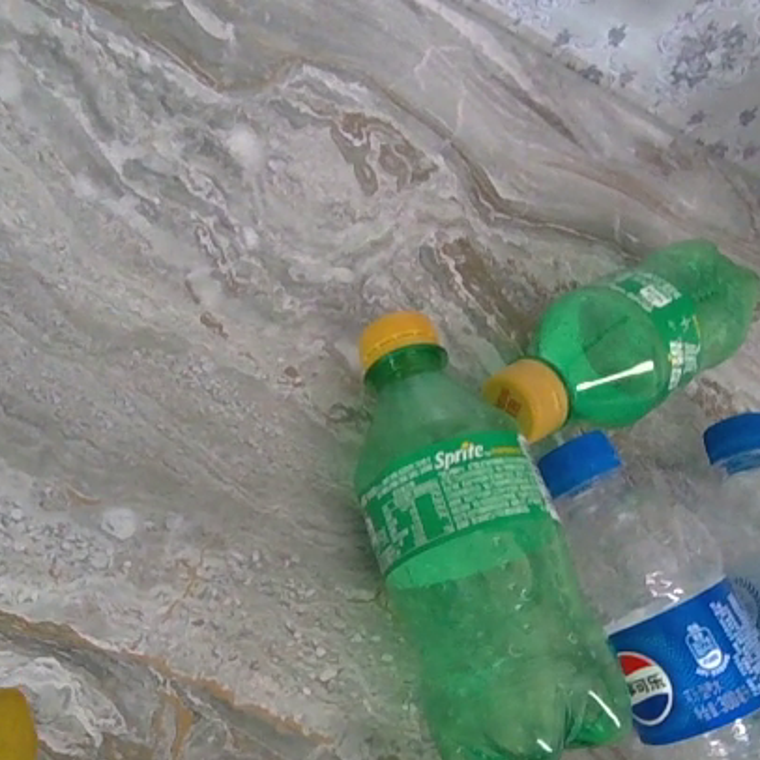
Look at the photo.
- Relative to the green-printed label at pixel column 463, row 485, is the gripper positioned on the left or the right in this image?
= left
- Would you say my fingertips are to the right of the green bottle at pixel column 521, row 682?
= no
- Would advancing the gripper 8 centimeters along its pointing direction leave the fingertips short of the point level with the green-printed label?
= yes
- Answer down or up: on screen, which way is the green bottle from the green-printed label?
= down
